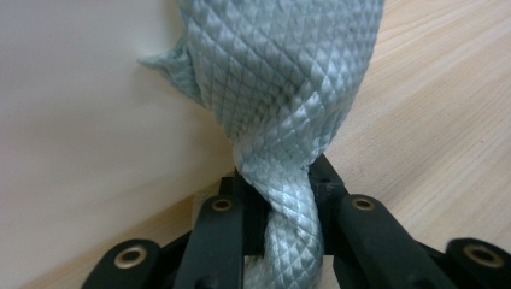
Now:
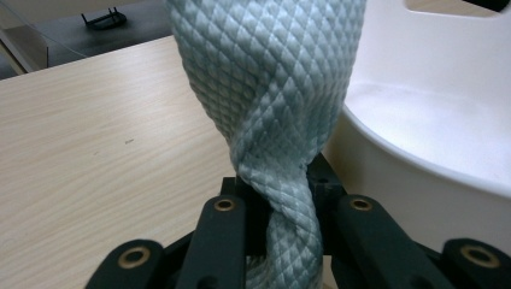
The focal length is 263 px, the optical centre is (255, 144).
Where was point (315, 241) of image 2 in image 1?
moved
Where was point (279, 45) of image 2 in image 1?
moved
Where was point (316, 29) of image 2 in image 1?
moved
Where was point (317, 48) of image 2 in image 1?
moved
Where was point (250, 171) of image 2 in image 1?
moved
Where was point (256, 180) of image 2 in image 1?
moved
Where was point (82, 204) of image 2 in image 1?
out of view
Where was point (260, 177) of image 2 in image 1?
moved
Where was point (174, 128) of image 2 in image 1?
out of view
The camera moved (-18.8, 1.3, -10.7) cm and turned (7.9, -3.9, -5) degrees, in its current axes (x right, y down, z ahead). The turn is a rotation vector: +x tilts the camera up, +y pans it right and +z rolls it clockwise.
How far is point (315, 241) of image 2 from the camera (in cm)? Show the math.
In image 1: it moved, so can't triangulate
Depth by eye ≈ 7.1 cm
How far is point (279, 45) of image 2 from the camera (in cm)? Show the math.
In image 1: it moved, so can't triangulate
Depth by eye ≈ 5.9 cm
